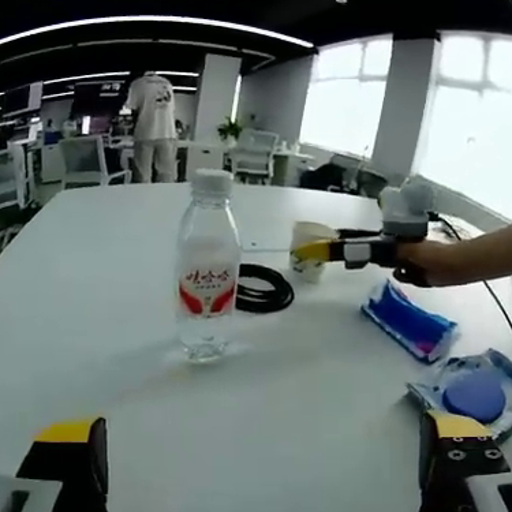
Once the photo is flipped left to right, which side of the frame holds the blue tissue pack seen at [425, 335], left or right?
left

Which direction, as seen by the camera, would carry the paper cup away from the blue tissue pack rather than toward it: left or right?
left

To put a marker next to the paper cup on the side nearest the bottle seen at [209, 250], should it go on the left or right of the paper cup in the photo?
left

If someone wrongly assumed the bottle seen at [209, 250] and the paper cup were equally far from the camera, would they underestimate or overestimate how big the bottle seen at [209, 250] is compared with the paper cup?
overestimate

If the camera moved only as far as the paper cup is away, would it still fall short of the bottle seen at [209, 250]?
no

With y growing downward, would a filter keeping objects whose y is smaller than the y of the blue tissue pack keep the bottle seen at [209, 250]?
yes

